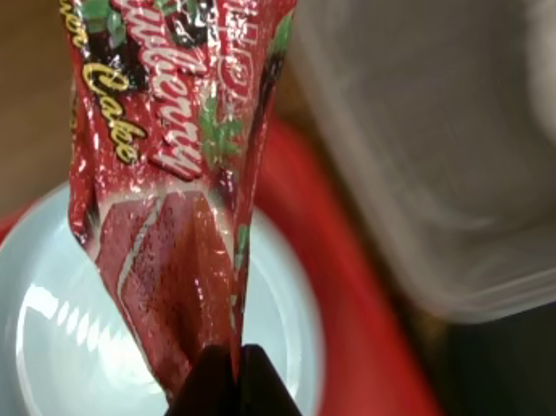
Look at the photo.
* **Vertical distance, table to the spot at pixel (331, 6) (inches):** 0
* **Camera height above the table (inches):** 11
